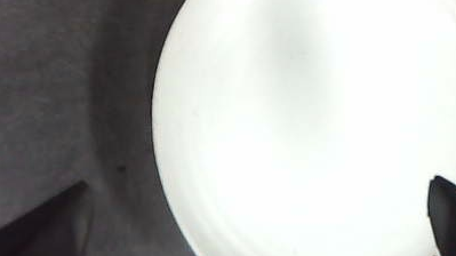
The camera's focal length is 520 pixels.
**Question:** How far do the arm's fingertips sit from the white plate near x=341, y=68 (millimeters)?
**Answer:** 163 millimeters.

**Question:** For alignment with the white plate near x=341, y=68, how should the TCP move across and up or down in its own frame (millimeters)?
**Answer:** 41 millimeters to the right, 26 millimeters down.

